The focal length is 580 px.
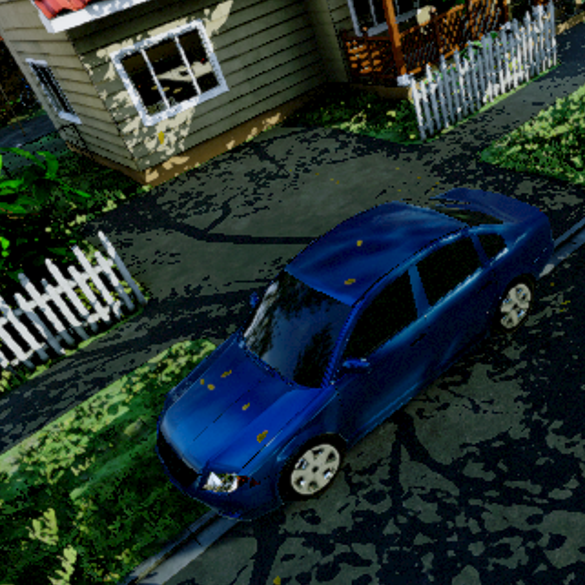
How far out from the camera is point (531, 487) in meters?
4.42

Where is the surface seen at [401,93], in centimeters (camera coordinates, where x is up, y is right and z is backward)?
(416, 240, -1271)

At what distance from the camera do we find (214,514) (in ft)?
17.7

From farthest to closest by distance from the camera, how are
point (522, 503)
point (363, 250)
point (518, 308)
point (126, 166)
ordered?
point (126, 166), point (518, 308), point (363, 250), point (522, 503)

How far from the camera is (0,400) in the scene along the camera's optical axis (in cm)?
828

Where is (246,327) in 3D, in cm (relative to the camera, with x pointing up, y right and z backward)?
(-38, -42, -611)

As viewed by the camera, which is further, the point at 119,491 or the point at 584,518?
the point at 119,491

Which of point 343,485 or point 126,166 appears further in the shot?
point 126,166

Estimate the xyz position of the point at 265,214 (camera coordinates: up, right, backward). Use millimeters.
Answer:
(1292, -387, -10475)

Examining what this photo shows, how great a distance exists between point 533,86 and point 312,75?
207 inches

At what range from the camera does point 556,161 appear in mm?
8694

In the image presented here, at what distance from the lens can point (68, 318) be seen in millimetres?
8658

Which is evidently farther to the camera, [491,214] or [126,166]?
[126,166]

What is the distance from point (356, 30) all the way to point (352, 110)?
2017mm

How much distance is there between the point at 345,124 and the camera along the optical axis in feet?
42.4

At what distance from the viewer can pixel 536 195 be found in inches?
323

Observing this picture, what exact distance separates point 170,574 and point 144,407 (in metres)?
2.35

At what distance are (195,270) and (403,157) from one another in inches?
167

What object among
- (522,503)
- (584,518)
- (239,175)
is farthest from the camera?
(239,175)

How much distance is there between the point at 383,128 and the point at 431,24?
258 centimetres

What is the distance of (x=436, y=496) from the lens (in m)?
4.70

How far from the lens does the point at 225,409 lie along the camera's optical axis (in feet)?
17.1

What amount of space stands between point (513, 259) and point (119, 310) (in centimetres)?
574
